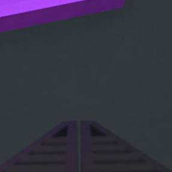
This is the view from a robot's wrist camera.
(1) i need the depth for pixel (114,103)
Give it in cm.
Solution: 17.3 cm
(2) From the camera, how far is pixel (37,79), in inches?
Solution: 6.8 in
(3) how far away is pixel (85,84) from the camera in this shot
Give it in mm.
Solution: 175 mm
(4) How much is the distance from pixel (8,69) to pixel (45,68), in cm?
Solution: 2.0 cm
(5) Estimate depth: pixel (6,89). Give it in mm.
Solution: 171 mm
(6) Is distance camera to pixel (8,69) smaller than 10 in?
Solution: Yes
